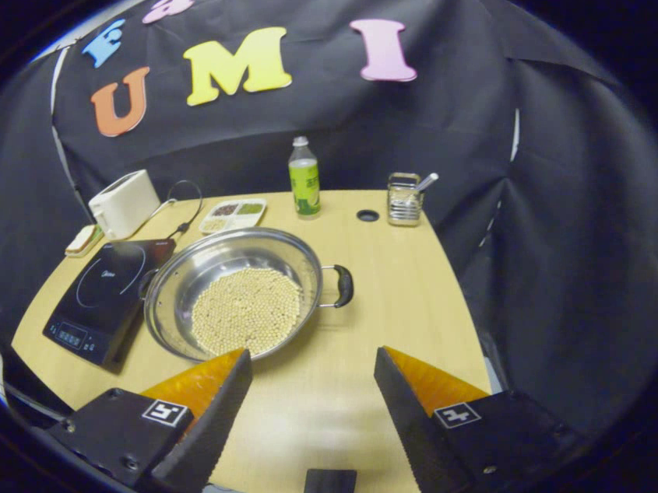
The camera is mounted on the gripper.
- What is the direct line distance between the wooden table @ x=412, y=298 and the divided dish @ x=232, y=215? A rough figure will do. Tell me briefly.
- They're about 48 cm apart.
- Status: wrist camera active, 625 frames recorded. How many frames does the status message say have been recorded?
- The status message says 625 frames have been recorded.
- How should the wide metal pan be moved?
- Hold it by its side handles and keep it level so the contents don't spill.
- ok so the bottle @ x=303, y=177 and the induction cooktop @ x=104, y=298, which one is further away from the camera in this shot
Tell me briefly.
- The bottle is the farther one.
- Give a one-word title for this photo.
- Cooking
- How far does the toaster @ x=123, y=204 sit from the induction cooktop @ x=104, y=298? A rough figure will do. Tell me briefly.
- Straight line: 37 cm.
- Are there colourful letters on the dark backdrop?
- Yes, there are several colourful letters on the dark backdrop.
